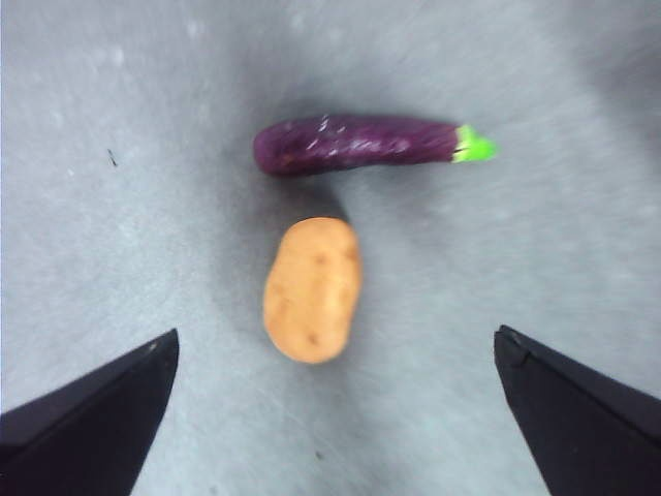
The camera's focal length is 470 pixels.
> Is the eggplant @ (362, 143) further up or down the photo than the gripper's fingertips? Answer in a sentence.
The eggplant @ (362, 143) is further up in the photo.
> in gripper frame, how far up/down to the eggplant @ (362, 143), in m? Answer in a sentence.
The TCP, moving up or down in the tool frame to center on the eggplant @ (362, 143), needs to go 0.028 m up.
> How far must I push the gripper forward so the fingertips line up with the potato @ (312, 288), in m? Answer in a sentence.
The fingertips would draw level with the potato @ (312, 288) after a forward move of 0.140 m.
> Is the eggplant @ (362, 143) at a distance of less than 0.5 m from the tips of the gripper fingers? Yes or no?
yes
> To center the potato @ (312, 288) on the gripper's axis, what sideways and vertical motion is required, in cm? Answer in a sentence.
In the gripper's own frame, pointing the fingers straight at the potato @ (312, 288) calls for a shift of 1.5 cm to the left and 4.9 cm down.
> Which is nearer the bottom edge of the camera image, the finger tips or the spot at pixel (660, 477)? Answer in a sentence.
The spot at pixel (660, 477) is closer to the bottom edge than the finger tips.
